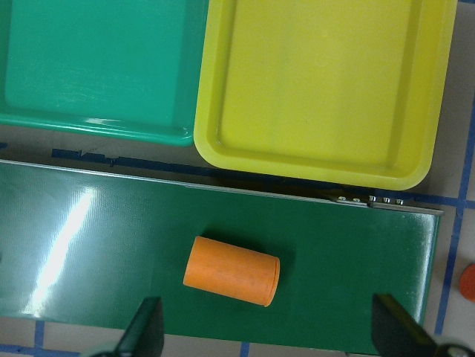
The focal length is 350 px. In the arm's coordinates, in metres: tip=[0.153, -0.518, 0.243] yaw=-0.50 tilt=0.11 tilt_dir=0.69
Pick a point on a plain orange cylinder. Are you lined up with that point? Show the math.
Plain orange cylinder: at (225, 269)
Going straight down, the gripper lands at: (244, 235)
Offset right in the image ≈ -0.019 m
Offset up in the image ≈ -0.025 m
Image right, in the arm's axes = (cos(yaw), sin(yaw)) = (cos(-0.50), sin(-0.50)) = (0.878, -0.479)
Image up, in the arm's axes = (-sin(yaw), cos(yaw)) = (0.479, 0.878)
Move = offset right × image right + offset up × image up = -0.019 × (0.878, -0.479) + (-0.025) × (0.479, 0.878) = (-0.029, -0.013) m
Goal = tip + move = (0.153, -0.518) + (-0.029, -0.013) = (0.124, -0.531) m
Distance to move = √((-0.029)² + (-0.013)²) = 0.032 m
Lined up (within 0.02 m)? 0.032 ≥ 0.02, so no
